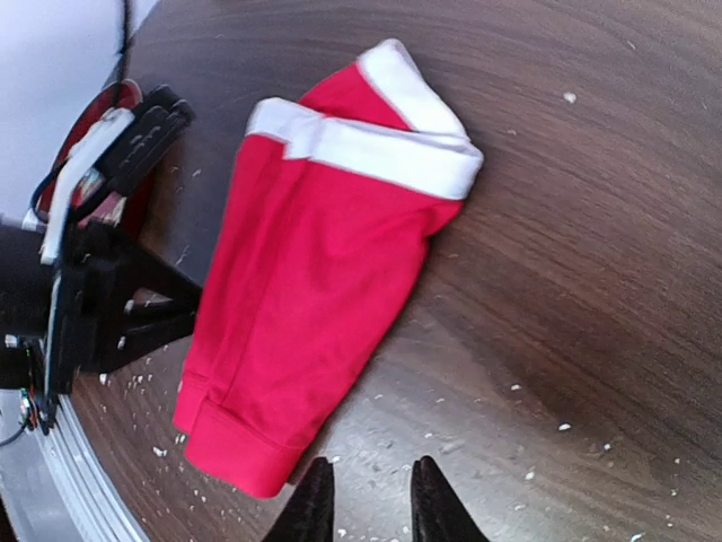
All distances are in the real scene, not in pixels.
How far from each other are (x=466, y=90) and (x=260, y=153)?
0.357 feet

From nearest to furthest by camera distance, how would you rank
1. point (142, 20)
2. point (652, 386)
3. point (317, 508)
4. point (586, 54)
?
point (317, 508)
point (652, 386)
point (586, 54)
point (142, 20)

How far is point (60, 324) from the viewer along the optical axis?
0.124m

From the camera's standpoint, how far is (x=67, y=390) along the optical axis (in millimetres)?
133

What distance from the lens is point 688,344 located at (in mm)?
115

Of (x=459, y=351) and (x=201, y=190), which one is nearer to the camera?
(x=459, y=351)

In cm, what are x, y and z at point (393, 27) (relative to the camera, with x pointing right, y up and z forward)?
(1.7, 15.1, 20.8)

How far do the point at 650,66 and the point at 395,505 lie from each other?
24.9cm

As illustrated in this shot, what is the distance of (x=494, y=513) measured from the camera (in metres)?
0.138

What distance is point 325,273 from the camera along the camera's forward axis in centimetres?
17.1

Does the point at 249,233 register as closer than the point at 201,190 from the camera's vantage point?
Yes

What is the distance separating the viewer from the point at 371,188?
166 millimetres

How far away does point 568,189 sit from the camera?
5.89 inches

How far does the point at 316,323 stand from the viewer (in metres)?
0.170

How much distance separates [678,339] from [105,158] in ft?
0.840

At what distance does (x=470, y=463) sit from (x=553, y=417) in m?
0.041

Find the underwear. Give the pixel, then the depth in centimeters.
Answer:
[322, 306], 17.0 centimeters

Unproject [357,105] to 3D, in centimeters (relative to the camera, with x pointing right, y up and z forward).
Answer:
(-0.4, 8.1, 17.9)
